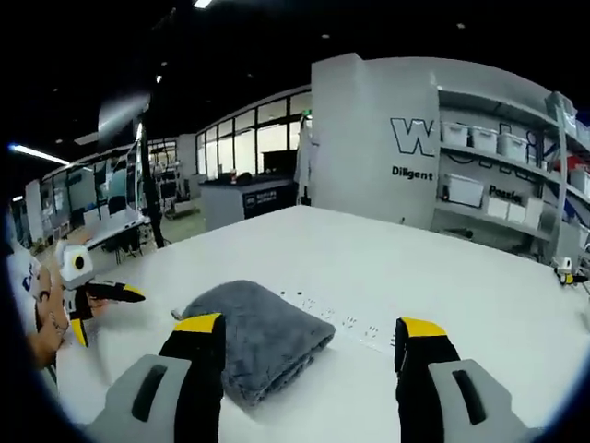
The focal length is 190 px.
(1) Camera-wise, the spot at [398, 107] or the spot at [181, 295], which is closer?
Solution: The spot at [181, 295]
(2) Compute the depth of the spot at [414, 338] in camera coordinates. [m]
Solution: 0.08 m
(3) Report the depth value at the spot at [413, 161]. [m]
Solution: 1.96 m
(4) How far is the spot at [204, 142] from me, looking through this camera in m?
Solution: 5.35 m
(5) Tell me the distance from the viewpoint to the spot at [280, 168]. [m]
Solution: 3.40 m
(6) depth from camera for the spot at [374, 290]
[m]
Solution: 0.38 m
